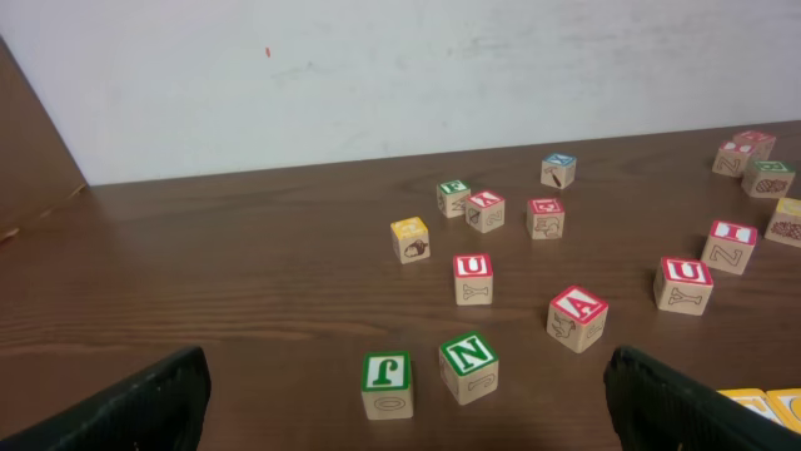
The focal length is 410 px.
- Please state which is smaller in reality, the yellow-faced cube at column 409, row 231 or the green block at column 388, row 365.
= green block
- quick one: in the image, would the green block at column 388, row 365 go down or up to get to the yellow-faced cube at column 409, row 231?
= up
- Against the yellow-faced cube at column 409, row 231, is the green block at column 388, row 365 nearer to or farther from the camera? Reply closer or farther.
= closer
